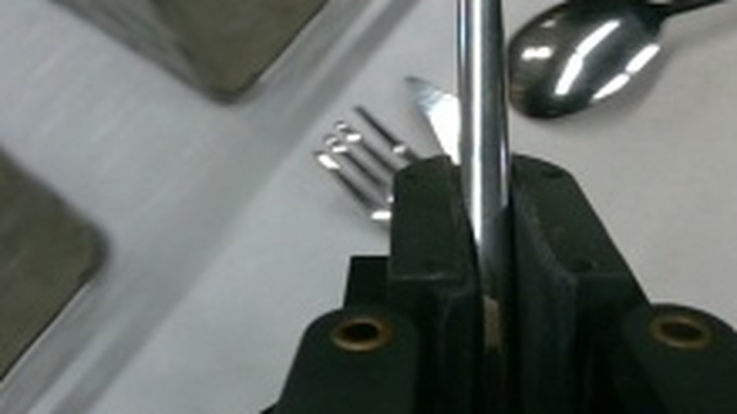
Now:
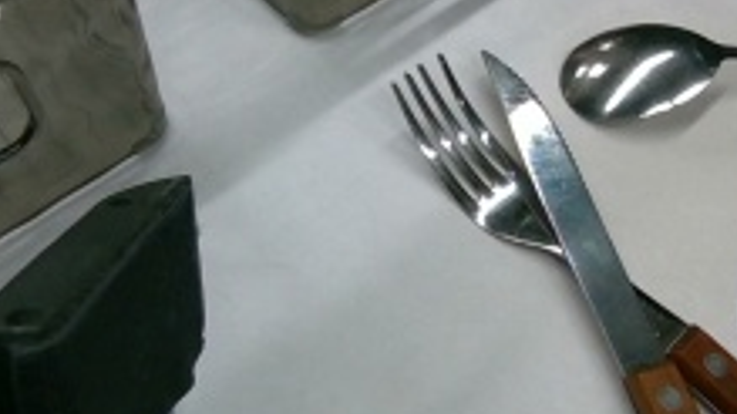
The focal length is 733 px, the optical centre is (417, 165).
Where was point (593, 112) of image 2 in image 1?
[542, 110]
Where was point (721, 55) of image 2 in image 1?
[662, 15]
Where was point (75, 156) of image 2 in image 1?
[20, 316]
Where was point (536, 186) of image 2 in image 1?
hidden
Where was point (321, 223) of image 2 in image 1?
[282, 310]
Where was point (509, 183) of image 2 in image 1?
hidden
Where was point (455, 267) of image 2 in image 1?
hidden
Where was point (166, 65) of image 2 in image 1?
[95, 176]
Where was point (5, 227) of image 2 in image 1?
out of view
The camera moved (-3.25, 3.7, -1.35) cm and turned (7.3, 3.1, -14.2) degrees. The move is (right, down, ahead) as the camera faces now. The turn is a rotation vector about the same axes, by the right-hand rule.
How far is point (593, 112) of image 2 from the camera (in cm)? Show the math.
Same point in image 1: (542, 110)
Lens distortion: small
Without the rotation = (542, 110) rotated by (-7.3, -3.1, 14.2) degrees = (500, 230)
Shift in y = 230 - 112 = 118 px
Pixels from centre = 230 - 165 = 65 px
Depth = (focal length * move down - pixels from centre * move ahead) / shift = (733 * 3.7 - 65 * (-1.35)) / 118 = (2712.1 - (-87.75)) / 118 = 2799.85 / 118 = 23.7 cm
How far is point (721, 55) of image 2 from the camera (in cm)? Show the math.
Same point in image 1: (662, 15)
Lens distortion: small
Without the rotation = (662, 15) rotated by (-7.3, -3.1, 14.2) degrees = (633, 169)
Shift in y = 169 - 55 = 114 px
Pixels from centre = 169 - 165 = 4 px
Depth = (focal length * move down - pixels from centre * move ahead) / shift = (733 * 3.7 - 4 * (-1.35)) / 114 = (2712.1 - (-5.4)) / 114 = 2717.5 / 114 = 23.8 cm
